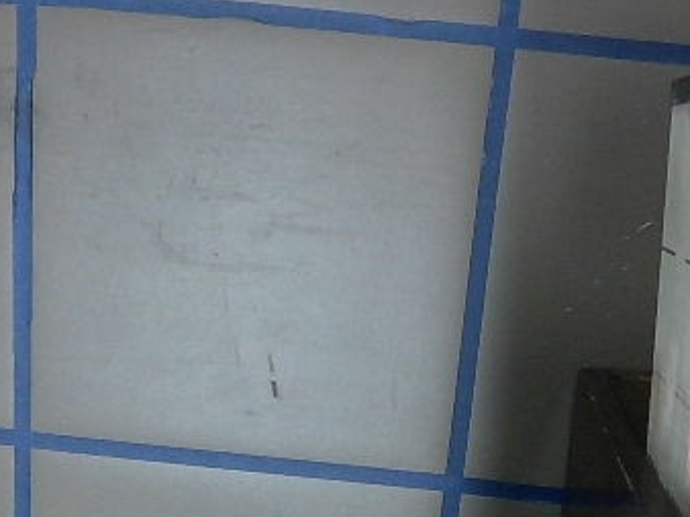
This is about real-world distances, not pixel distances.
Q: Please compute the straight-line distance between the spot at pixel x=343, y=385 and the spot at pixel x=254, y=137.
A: about 139 millimetres
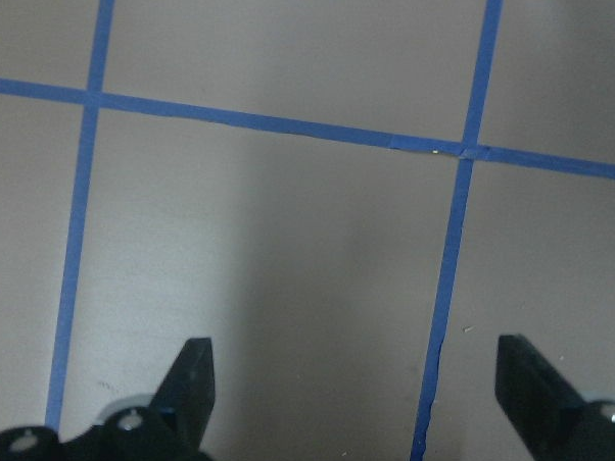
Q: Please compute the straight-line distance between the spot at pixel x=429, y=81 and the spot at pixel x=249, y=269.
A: about 166 millimetres
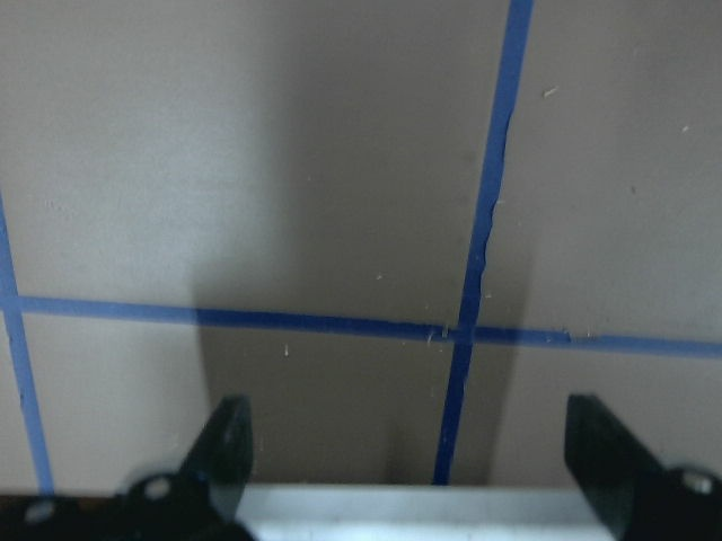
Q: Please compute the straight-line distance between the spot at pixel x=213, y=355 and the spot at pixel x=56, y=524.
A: about 215 millimetres
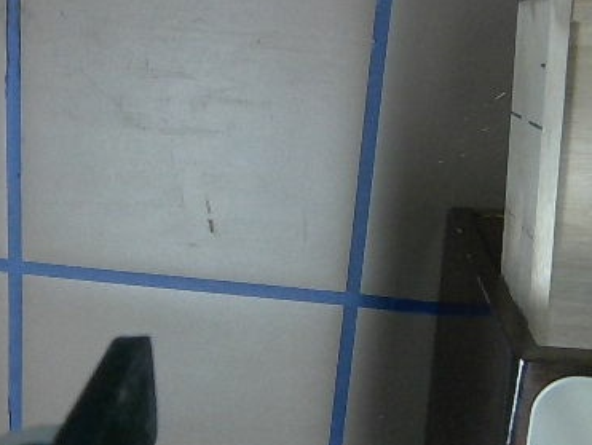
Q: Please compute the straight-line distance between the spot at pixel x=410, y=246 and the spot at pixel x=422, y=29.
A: about 146 millimetres
